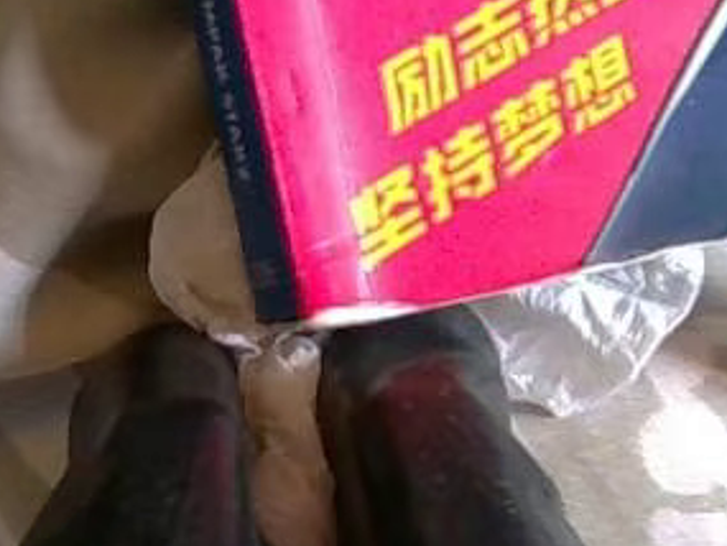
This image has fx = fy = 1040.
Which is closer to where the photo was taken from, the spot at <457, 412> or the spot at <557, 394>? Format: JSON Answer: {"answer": "spot at <457, 412>"}
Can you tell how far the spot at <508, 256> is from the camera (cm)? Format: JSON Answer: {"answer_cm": 7.4}
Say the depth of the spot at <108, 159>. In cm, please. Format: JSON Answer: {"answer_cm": 8.3}
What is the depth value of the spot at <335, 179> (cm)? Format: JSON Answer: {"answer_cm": 6.9}
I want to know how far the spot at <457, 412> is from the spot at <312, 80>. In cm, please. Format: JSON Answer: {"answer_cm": 2.5}
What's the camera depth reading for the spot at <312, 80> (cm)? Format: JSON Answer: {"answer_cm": 7.0}
